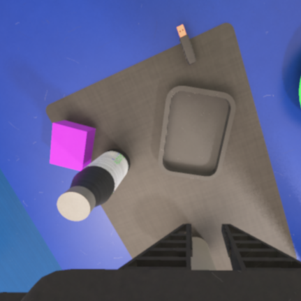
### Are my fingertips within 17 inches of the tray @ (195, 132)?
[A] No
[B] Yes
B

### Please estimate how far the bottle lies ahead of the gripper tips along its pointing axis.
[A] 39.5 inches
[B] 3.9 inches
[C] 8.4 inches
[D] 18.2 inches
B

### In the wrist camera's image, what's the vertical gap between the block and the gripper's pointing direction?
up by 0.2 inches

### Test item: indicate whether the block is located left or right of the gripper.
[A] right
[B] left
B

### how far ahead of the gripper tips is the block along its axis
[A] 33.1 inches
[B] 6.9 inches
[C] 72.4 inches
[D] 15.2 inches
B

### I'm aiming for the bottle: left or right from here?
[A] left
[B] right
A

